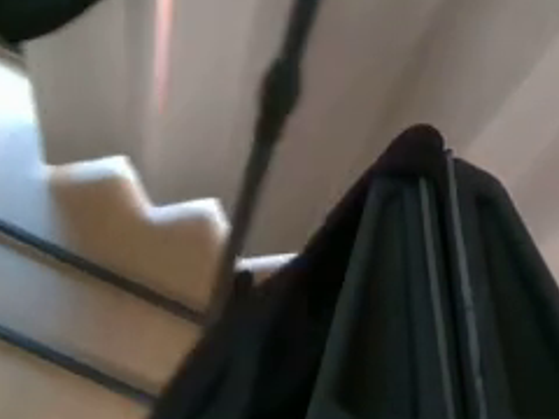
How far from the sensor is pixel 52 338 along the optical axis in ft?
4.135

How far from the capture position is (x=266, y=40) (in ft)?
3.316

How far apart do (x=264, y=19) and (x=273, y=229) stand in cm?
44.4

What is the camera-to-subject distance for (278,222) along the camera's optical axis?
1.296m

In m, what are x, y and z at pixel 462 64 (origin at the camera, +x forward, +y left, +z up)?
(0.833, -0.210, 0.166)

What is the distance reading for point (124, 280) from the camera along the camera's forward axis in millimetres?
1326

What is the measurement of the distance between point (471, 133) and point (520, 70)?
14.3 centimetres

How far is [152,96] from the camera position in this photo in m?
1.117

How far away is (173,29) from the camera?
3.241 ft

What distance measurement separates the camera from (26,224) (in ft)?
4.415

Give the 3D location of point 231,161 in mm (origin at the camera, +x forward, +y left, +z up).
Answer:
(1294, 75, 81)

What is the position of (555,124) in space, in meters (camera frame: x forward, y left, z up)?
(0.831, -0.320, 0.099)

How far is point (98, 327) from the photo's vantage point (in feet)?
4.203

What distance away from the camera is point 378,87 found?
0.958m
